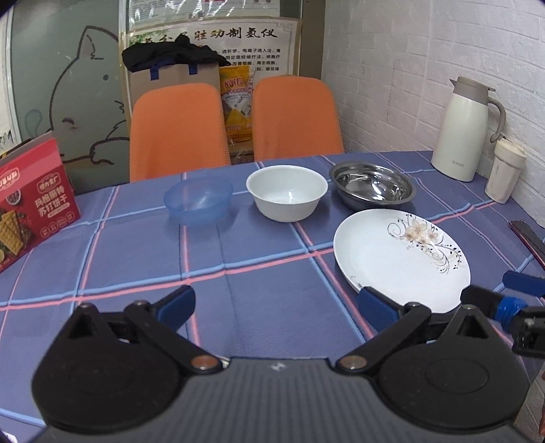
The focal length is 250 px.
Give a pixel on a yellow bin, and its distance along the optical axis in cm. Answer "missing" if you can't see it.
missing

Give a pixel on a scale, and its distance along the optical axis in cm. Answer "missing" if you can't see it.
missing

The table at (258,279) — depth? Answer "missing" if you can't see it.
Close to 28 centimetres.

